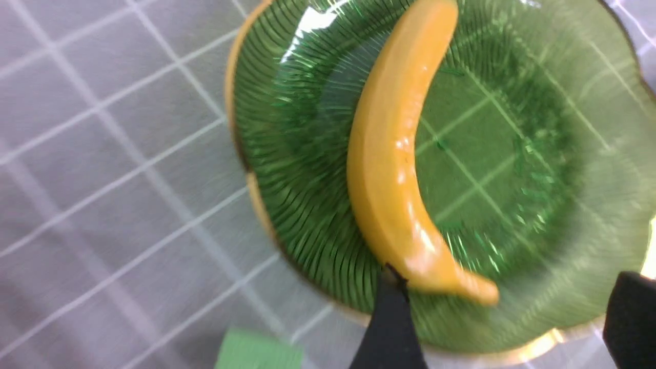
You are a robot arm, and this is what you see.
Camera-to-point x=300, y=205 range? About 27.0 cm
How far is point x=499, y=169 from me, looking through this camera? About 32.0 cm
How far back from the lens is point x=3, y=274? About 24.3 cm
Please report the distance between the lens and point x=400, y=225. About 23.6 cm
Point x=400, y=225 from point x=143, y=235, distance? About 14.4 cm
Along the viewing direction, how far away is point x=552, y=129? About 32.7 cm
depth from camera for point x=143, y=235 About 26.2 cm
